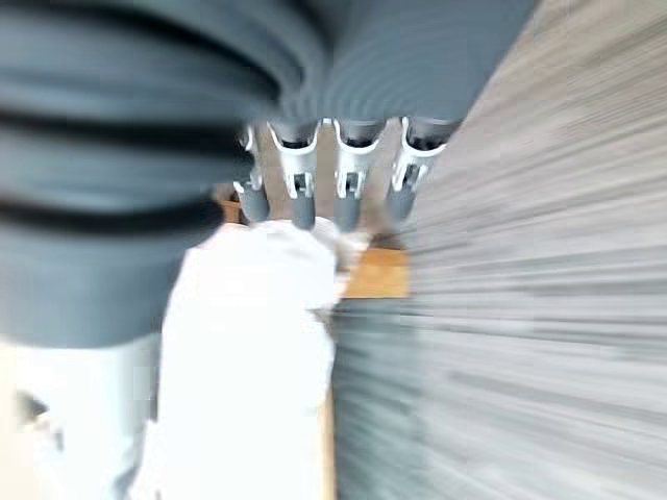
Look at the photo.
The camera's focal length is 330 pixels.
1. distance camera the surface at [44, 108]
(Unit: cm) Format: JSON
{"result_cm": 5.2}
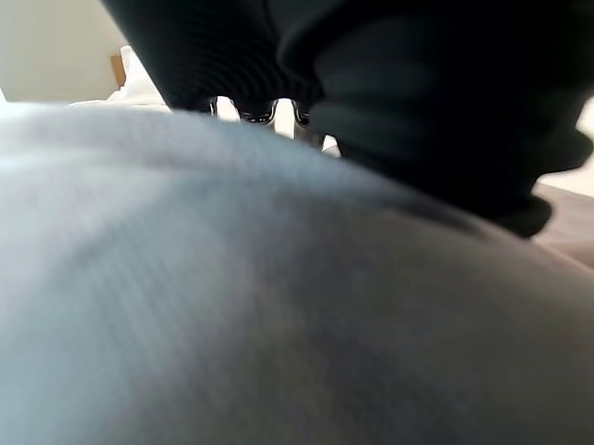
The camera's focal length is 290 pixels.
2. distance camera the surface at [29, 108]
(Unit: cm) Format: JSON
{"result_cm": 6.6}
